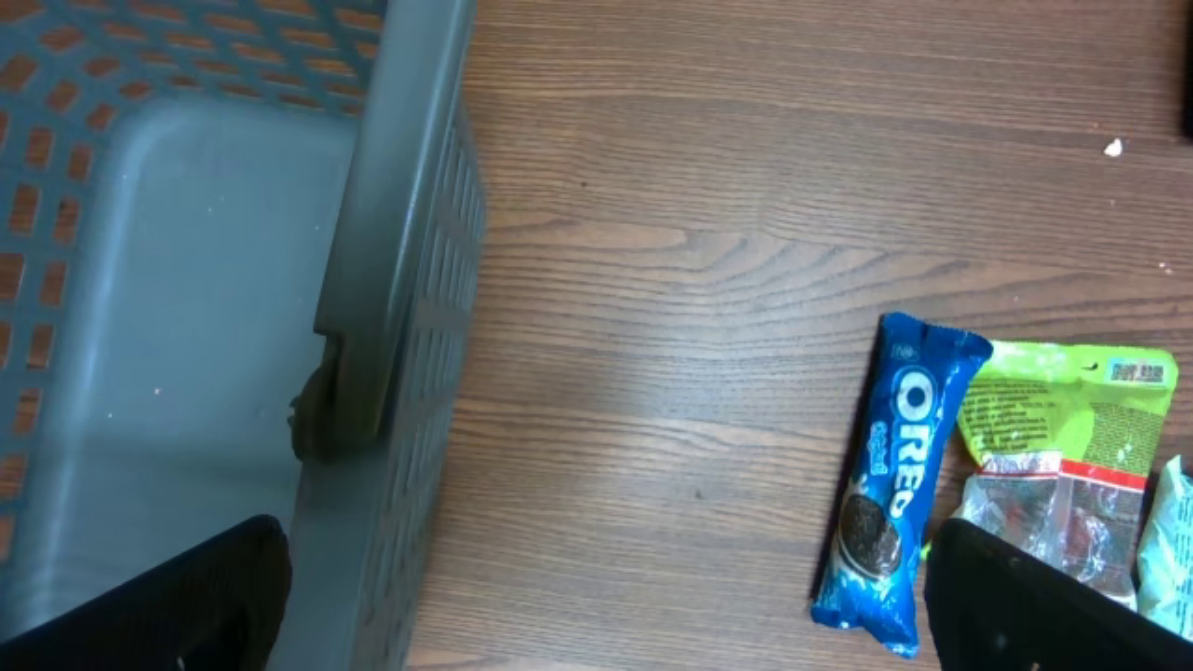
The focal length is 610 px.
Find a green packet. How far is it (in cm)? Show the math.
Location: (1067, 403)
Edges: (965, 445), (1145, 478)
Size in the image = √((1145 − 965)² + (478 − 445)²) = 183 px
Actual size ≈ 10.6 cm
Depth = focal length × actual size / size in the image = 610 × 10.6 / 183 = 35.3 cm
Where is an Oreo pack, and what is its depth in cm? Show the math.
Location: (934, 356)
Edges: (865, 627), (939, 326)
Size in the image = √((939 − 865)² + (627 − 326)²) = 310 px
Actual size ≈ 18.6 cm
Depth = focal length × actual size / size in the image = 610 × 18.6 / 310 = 36.6 cm
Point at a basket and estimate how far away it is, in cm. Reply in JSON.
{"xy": [243, 198], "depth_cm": 37.0}
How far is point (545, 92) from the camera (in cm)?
39.7
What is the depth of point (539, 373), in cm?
39.1
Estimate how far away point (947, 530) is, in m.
0.08
